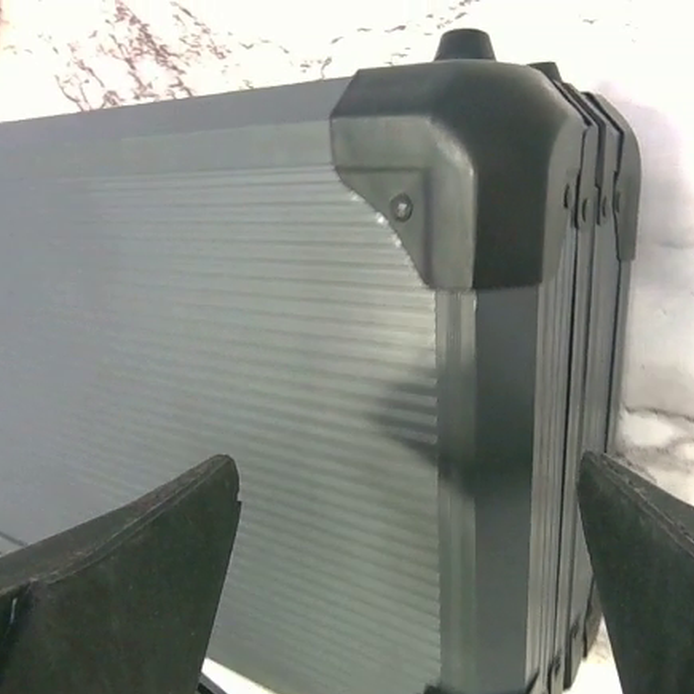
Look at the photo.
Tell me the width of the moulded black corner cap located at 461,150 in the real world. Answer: It's about 5.6 cm across.
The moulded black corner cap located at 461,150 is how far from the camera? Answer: It's 13.2 cm away.
